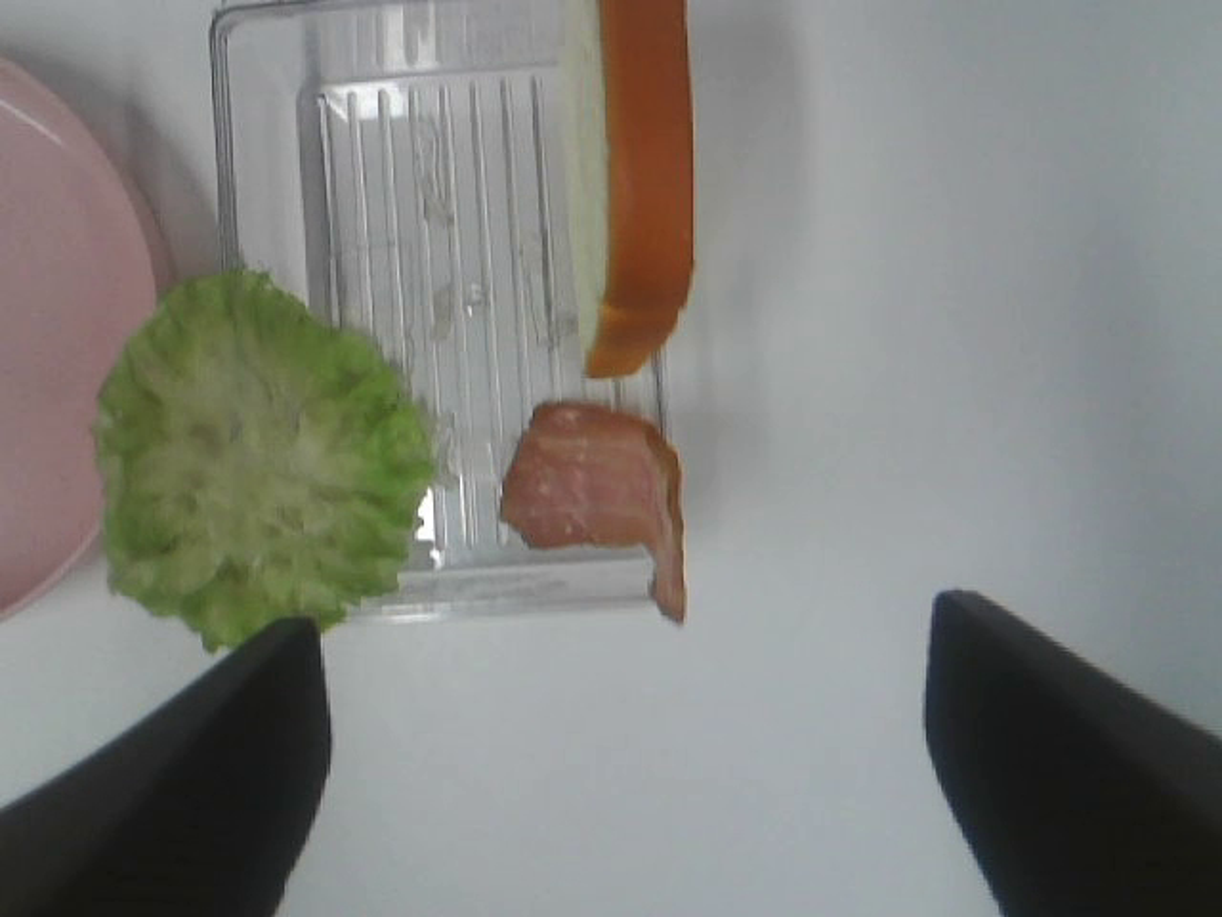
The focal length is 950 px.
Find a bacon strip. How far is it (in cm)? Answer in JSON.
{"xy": [592, 478], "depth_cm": 31.8}
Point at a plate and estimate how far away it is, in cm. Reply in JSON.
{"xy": [83, 268], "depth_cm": 32.1}
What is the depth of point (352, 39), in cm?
33.6
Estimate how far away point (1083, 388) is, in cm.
31.8
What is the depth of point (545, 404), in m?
0.33
